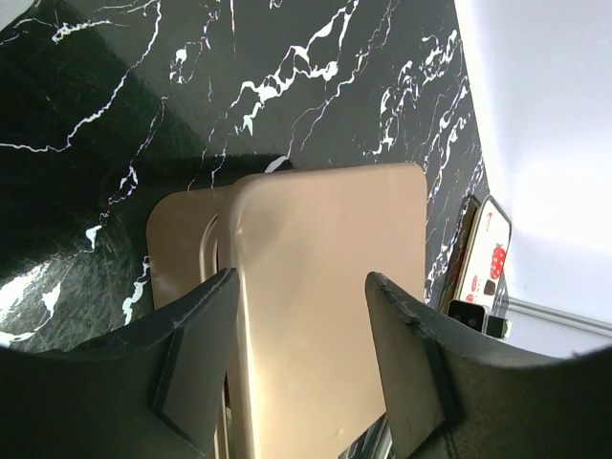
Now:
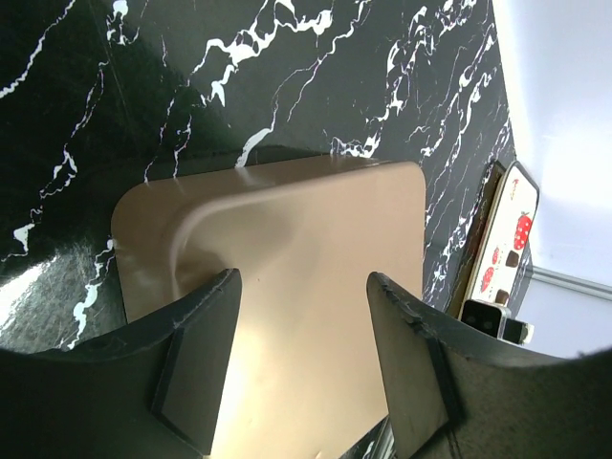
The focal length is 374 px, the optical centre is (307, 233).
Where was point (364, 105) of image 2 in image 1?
[362, 140]
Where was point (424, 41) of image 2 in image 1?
[410, 89]
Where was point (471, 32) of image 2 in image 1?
[448, 82]
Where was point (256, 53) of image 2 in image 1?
[279, 93]
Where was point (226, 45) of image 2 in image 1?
[256, 86]
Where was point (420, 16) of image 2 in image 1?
[407, 68]
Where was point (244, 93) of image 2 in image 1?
[268, 126]
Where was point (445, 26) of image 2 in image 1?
[427, 77]
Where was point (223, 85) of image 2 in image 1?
[252, 118]
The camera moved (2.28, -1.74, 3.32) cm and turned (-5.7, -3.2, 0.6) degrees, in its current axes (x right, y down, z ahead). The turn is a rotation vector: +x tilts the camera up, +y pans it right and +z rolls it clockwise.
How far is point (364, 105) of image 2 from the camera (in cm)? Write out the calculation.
Same point in image 1: (362, 140)
Lens distortion: small
Without the rotation = (362, 140) rotated by (5.7, 3.2, -0.6) degrees = (384, 97)
Shift in x = 384 − 364 = 20 px
Pixels from centre = 384 − 307 = 77 px
Depth = (focal length × move right − pixels from centre × move ahead) / shift = (374 × 2.28 − 77 × 3.32) / 20 = (852.72 − 255.64) / 20 = 597.08 / 20 = 29.9 cm
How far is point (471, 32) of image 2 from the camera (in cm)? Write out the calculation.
Same point in image 1: (448, 82)
Lens distortion: small
Without the rotation = (448, 82) rotated by (5.7, 3.2, -0.6) degrees = (478, 31)
Shift in x = 478 − 471 = 7 px, too small to triangulate
Depth by eye ≈ 40.3 cm
